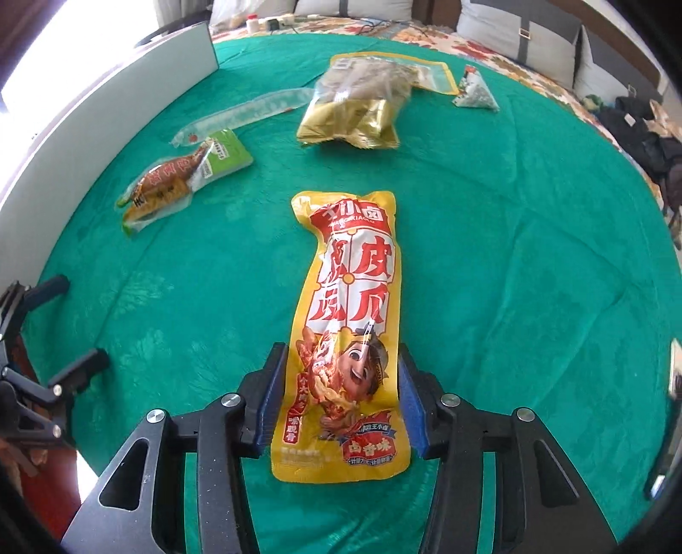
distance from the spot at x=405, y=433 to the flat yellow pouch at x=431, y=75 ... 35 centimetres
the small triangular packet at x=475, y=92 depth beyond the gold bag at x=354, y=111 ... 5 centimetres
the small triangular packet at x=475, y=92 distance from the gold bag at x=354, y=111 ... 18 centimetres
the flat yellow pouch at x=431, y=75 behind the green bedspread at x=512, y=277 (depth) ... 10 centimetres
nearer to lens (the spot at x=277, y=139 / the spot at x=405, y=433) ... the spot at x=405, y=433
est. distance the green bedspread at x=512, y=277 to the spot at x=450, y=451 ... 12 centimetres
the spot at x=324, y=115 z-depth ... 16 centimetres
